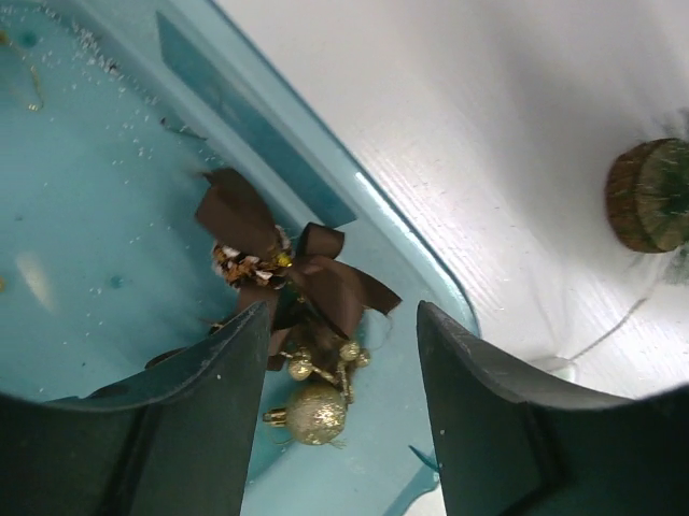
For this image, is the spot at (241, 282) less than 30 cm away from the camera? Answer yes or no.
Yes.
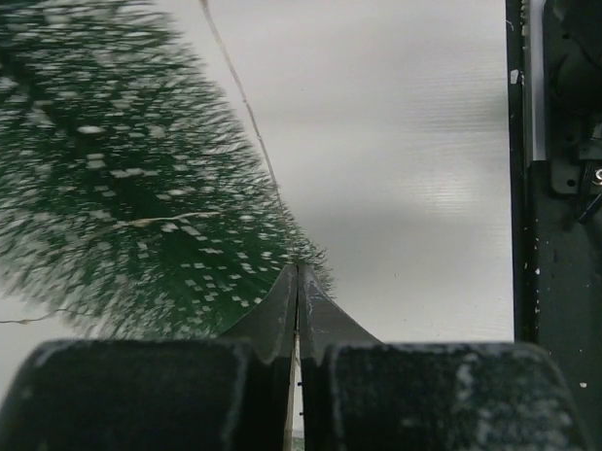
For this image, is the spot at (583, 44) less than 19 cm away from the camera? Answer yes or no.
No.
